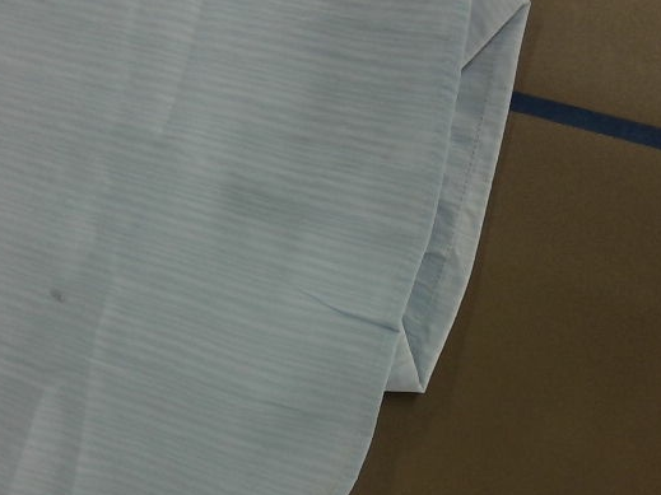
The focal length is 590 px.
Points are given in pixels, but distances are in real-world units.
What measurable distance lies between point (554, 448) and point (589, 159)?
139 mm

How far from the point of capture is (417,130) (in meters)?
0.292

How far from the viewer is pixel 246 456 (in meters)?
0.300

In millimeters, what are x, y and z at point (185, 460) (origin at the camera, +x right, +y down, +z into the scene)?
(-74, 109, 304)

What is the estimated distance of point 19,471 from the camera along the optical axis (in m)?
0.317

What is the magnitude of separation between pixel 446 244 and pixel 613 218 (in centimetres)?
8.0

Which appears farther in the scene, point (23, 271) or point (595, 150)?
point (23, 271)

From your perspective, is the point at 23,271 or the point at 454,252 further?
the point at 23,271

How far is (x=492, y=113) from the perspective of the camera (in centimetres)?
28.6

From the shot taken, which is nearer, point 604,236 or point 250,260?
point 604,236

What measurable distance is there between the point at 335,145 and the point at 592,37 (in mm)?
137

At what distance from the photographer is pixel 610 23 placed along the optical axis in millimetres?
281

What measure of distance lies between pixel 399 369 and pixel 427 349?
17 millimetres

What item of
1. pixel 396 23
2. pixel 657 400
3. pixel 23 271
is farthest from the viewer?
pixel 23 271

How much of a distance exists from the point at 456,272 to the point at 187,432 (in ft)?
0.517

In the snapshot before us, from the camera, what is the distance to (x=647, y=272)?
273 mm

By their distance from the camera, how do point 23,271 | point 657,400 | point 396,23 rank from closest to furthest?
point 657,400, point 396,23, point 23,271

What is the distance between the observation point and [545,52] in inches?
11.25

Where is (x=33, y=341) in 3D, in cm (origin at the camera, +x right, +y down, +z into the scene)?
(-16.0, 5.1, 32.3)

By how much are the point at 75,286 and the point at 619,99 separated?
29.2cm

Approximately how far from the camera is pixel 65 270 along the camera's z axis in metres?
0.320

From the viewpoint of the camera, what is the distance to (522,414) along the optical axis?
279mm

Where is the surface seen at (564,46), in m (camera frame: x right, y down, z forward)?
(0.115, -0.099, 0.284)
